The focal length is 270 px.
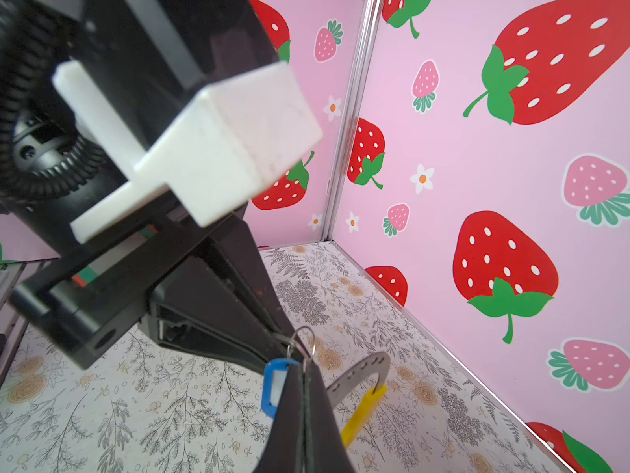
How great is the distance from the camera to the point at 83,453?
0.317 m

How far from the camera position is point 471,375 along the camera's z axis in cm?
53.1

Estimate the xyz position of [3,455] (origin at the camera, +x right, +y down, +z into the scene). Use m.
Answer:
(-0.364, 0.240, 0.300)

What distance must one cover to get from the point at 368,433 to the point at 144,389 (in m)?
0.340

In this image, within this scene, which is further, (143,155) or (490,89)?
(490,89)

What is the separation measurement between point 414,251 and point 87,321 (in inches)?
25.66

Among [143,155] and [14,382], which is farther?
[14,382]

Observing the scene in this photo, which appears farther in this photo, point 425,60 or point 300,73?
point 300,73

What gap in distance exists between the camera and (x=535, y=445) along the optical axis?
0.447m

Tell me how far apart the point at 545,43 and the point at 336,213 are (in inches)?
23.40

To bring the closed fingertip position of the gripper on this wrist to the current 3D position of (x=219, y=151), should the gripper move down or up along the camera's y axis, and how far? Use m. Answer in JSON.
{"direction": "up", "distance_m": 0.065}

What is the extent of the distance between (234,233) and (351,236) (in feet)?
2.430

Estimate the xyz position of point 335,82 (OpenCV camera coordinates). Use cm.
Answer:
(5.6, -40.0, 72.7)

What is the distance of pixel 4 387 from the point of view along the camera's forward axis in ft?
1.170

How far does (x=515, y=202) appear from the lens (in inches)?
18.60

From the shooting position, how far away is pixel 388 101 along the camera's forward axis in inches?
26.80

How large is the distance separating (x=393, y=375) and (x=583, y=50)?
1.808 ft

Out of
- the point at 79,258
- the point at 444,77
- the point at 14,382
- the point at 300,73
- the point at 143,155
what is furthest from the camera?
the point at 300,73

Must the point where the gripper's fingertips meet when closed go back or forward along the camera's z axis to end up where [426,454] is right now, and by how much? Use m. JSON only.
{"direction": "forward", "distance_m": 0.298}

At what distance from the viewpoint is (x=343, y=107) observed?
76.9cm

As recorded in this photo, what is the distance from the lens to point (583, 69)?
0.387m

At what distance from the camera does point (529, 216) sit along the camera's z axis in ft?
1.498

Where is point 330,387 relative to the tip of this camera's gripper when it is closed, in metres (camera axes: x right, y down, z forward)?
(0.011, 0.008, 0.013)

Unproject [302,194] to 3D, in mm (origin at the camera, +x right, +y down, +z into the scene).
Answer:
(-42, -125, 835)

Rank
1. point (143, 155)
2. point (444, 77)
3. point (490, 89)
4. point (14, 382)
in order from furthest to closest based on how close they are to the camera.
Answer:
point (444, 77)
point (490, 89)
point (14, 382)
point (143, 155)

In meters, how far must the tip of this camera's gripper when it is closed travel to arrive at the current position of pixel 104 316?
0.069

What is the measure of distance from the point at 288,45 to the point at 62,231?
26.82 inches
